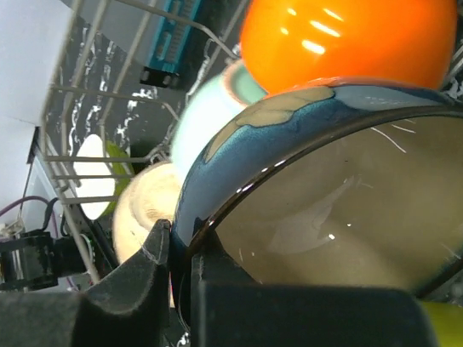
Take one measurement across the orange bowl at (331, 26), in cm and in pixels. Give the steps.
True span: about 10.5 cm
Edges: (241, 35), (454, 35)
Span in pixels = 454 - 241 = 213 px
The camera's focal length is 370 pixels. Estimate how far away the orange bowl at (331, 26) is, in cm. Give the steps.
Distance from the camera = focal length * true span / span in pixels = 370 * 10.5 / 213 = 18.2 cm
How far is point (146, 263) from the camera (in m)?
0.097
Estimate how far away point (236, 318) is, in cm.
3.3
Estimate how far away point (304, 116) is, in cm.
10.9
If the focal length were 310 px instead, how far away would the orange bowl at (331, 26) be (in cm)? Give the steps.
Distance from the camera = focal length * true span / span in pixels = 310 * 10.5 / 213 = 15.3 cm
